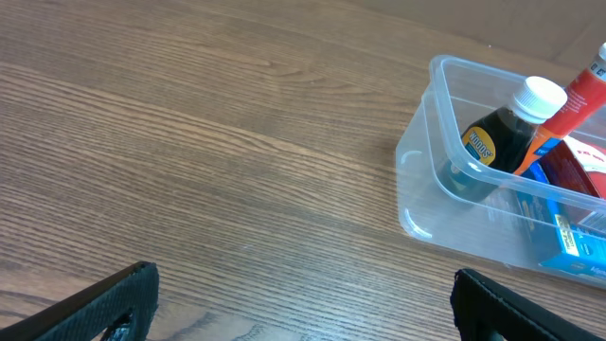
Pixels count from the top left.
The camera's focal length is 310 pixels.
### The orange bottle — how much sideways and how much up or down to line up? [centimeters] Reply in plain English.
To line the gripper up with the orange bottle, it should move 21.0 cm right and 2.6 cm up.

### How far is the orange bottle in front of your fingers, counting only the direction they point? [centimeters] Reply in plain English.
Ignoring sideways offset, the orange bottle is ahead of the fingertips along the gripper's axis by 16.1 cm.

